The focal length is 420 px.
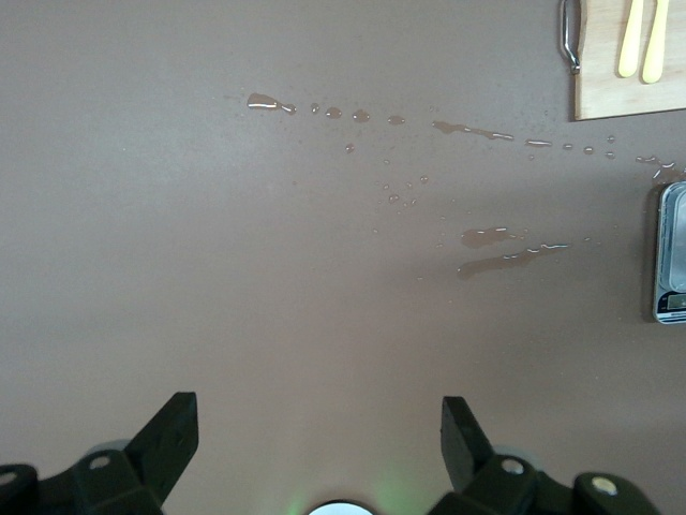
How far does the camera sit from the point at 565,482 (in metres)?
0.683

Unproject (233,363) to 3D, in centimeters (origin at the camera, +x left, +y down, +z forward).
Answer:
(17.3, 15.4, 63.3)

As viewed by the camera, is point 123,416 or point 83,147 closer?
point 83,147

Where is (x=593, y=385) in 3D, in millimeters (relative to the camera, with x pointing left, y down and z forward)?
(-385, 193, 643)

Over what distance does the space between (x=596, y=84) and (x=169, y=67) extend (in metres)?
0.550

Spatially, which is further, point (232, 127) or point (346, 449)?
point (346, 449)

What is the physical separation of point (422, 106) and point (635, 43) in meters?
0.268

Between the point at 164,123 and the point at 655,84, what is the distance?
639 millimetres

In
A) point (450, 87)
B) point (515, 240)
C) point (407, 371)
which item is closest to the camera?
point (450, 87)

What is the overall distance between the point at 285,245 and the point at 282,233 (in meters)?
0.017

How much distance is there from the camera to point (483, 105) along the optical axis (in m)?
0.547

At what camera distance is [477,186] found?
57.2 centimetres

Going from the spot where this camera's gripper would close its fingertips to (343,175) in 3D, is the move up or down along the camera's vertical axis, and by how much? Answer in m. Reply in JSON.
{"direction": "up", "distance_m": 0.181}

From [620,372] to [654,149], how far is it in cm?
33.3

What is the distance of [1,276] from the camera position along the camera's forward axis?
59.9 centimetres

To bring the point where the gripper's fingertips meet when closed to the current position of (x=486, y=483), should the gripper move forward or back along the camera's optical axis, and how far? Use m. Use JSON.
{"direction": "back", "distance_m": 0.062}

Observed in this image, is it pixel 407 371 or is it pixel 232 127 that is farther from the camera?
pixel 407 371

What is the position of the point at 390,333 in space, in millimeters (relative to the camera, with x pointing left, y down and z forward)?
(-66, 106, 622)

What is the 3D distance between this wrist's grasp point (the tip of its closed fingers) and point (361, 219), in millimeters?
437

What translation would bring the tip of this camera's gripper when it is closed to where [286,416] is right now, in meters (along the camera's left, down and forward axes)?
(0.084, 0.182, 0.491)

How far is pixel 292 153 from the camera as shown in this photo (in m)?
0.562

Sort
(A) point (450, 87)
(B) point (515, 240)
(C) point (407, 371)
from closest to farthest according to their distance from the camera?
(A) point (450, 87), (B) point (515, 240), (C) point (407, 371)

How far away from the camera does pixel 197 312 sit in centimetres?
61.4

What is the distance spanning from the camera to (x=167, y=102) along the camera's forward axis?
545mm

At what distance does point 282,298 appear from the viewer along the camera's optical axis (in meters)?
0.610

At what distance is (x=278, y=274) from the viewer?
1.971 ft

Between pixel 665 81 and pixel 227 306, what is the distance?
0.657 metres
